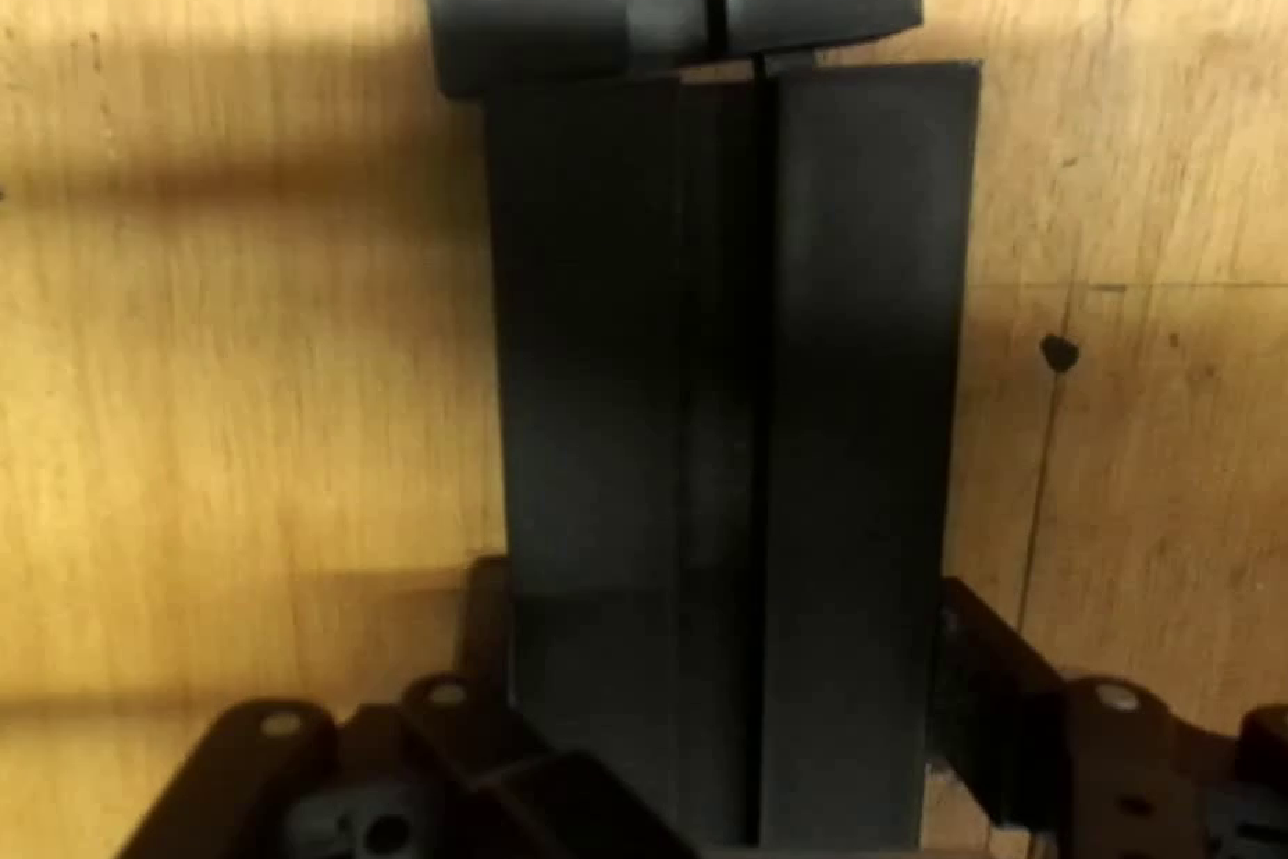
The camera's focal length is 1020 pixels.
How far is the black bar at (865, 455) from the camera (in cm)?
13.7
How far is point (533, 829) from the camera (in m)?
0.09
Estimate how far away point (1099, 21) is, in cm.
14.6
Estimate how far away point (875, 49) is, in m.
0.15
